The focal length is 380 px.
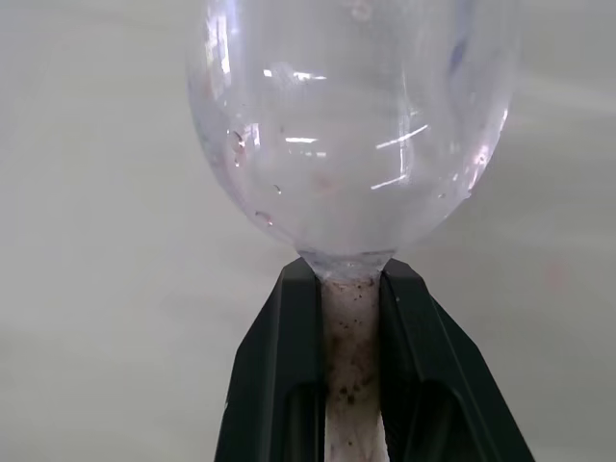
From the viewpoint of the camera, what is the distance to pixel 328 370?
7.2cm

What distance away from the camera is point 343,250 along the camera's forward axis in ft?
0.27

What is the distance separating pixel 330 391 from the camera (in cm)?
7.2

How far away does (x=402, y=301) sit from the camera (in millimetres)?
70

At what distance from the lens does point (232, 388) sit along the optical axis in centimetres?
6.0

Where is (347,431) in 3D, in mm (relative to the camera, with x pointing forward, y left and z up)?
(71, -8, -38)

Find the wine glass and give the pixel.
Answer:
[350,124]

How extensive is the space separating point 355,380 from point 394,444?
0.042ft

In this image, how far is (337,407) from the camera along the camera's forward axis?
0.233 ft

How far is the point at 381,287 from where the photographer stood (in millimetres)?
76

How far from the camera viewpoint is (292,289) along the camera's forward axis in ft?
0.24

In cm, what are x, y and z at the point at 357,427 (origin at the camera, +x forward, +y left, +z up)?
(7.1, -1.0, -3.7)
